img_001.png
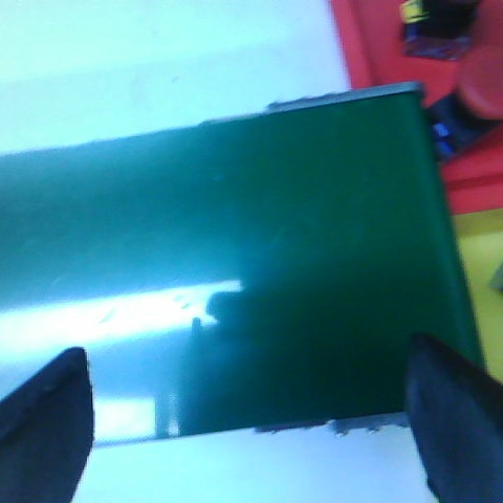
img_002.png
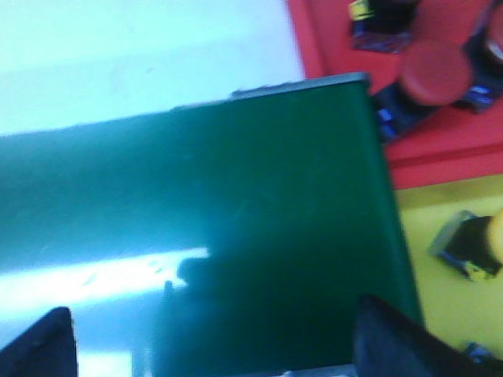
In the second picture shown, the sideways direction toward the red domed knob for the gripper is right.
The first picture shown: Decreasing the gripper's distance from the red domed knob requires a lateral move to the right.
